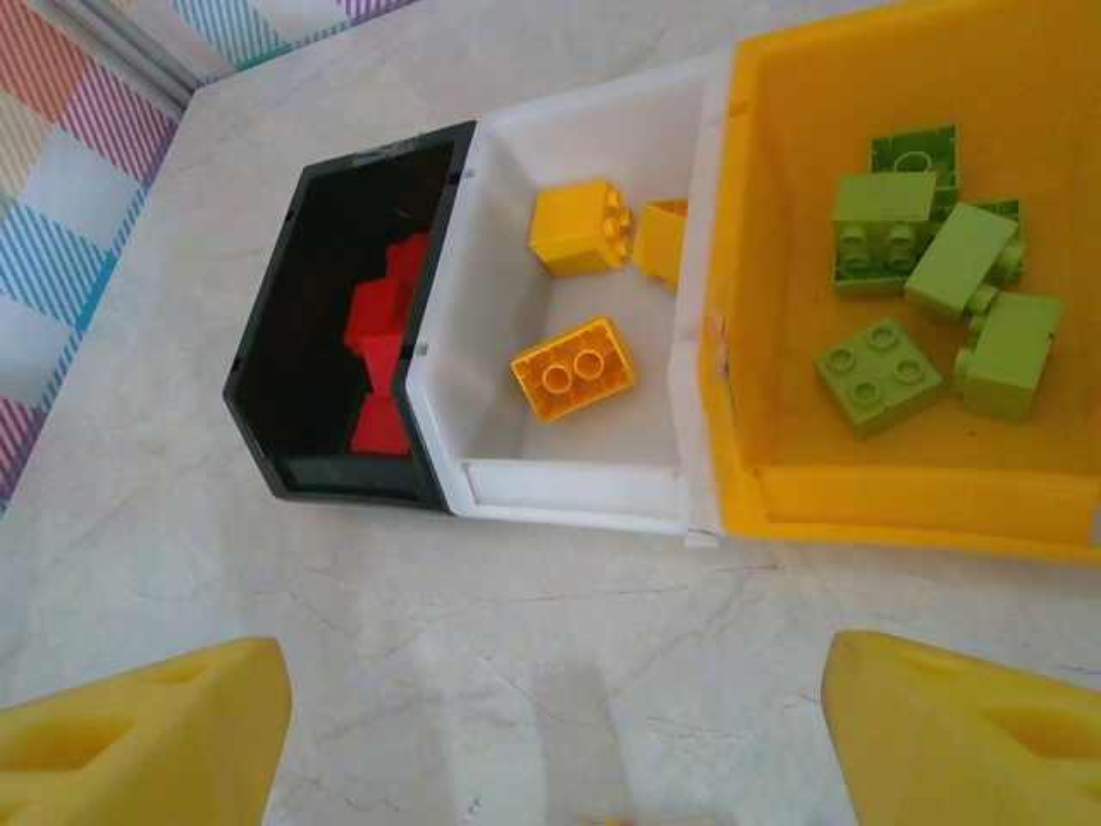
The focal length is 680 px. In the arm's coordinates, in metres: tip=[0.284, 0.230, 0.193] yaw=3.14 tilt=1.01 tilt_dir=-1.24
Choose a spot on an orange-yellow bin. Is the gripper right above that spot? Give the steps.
Orange-yellow bin: at (912, 506)
Going straight down, the gripper lands at: (789, 720)
Error right in the image ~ 0.053 m
Error up in the image ~ 0.057 m
Image right, in the arm's axes = (cos(yaw), sin(yaw)) = (cos(3.14), sin(3.14)) = (-1.000, 0.002)
Image up, in the arm's axes = (-sin(yaw), cos(yaw)) = (-0.002, -1.000)
Move = error right * image right + error up * image up = 0.053 * (-1.000, 0.002) + 0.057 * (-0.002, -1.000) = (-0.053, -0.057) m
Goal = tip + move = (0.284, 0.230) + (-0.053, -0.057) = (0.231, 0.173) m
Distance to move = sqrt((-0.053)**2 + (-0.057)**2) = 0.078 m
Lined up (within 0.02 m)? 0.078 >= 0.02, so no
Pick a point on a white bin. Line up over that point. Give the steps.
White bin: at (566, 491)
Going straight down, the gripper lands at: (789, 720)
Error right in the image ~ -0.064 m
Error up in the image ~ 0.083 m
Image right, in the arm's axes = (cos(yaw), sin(yaw)) = (cos(3.14), sin(3.14)) = (-1.000, 0.002)
Image up, in the arm's axes = (-sin(yaw), cos(yaw)) = (-0.002, -1.000)
Move = error right * image right + error up * image up = -0.064 * (-1.000, 0.002) + 0.083 * (-0.002, -1.000) = (0.064, -0.083) m
Goal = tip + move = (0.284, 0.230) + (0.064, -0.083) = (0.348, 0.147) m
Distance to move = sqrt(0.064**2 + (-0.083)**2) = 0.105 m
Lined up already (within 0.02 m)? 0.105 >= 0.02, so no
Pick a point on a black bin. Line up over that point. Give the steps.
Black bin: at (344, 465)
Going straight down, the gripper lands at: (789, 720)
Error right in the image ~ -0.182 m
Error up in the image ~ 0.118 m
Image right, in the arm's axes = (cos(yaw), sin(yaw)) = (cos(3.14), sin(3.14)) = (-1.000, 0.002)
Image up, in the arm's axes = (-sin(yaw), cos(yaw)) = (-0.002, -1.000)
Move = error right * image right + error up * image up = -0.182 * (-1.000, 0.002) + 0.118 * (-0.002, -1.000) = (0.182, -0.118) m
Goal = tip + move = (0.284, 0.230) + (0.182, -0.118) = (0.466, 0.112) m
Distance to move = sqrt(0.182**2 + (-0.118)**2) = 0.217 m
Lined up already (within 0.02 m)? 0.217 >= 0.02, so no
